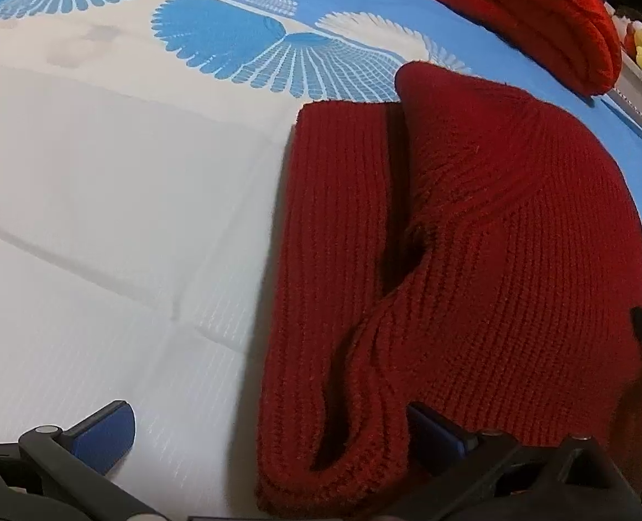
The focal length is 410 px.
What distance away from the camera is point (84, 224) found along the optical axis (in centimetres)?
18.8

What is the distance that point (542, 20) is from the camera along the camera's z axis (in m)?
0.621

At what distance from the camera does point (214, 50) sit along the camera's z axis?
31.1cm

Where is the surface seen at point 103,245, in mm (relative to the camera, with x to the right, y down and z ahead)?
(-109, -10, 186)

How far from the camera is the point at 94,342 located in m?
0.160

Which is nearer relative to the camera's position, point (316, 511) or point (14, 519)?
point (14, 519)

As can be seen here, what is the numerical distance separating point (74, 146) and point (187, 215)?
0.090 metres

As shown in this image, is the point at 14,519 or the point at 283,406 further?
the point at 283,406

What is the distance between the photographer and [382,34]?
0.448m

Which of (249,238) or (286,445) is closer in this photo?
(286,445)

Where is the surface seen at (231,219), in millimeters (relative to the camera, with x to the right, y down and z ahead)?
(-49, -23, 222)

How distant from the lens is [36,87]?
0.747 feet

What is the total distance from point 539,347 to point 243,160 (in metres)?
0.197

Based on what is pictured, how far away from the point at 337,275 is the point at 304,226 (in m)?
0.029

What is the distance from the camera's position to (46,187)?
0.627 feet

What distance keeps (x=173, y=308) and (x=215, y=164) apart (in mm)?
99

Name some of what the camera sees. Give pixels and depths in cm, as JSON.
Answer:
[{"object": "bed sheet", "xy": [34, 214], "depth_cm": 18.1}]

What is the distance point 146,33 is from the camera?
29.9 cm
